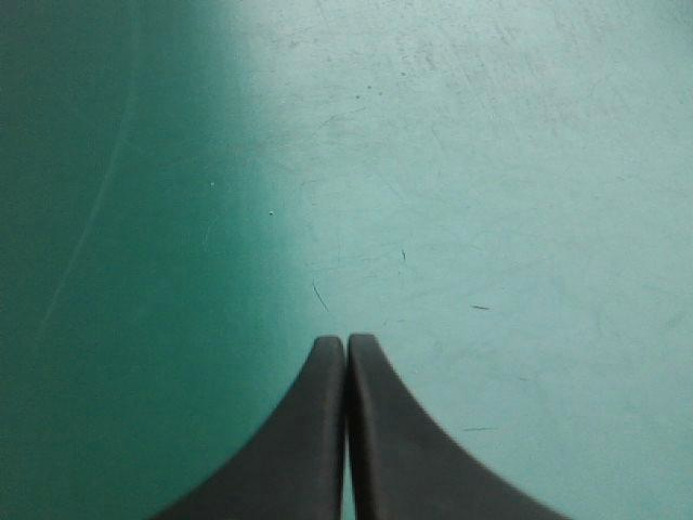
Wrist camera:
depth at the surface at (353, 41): 408 mm
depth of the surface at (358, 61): 395 mm
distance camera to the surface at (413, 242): 305 mm
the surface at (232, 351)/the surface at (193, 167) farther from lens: the surface at (193, 167)
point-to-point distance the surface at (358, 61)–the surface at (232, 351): 236 mm
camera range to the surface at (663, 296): 292 mm
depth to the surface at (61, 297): 276 mm
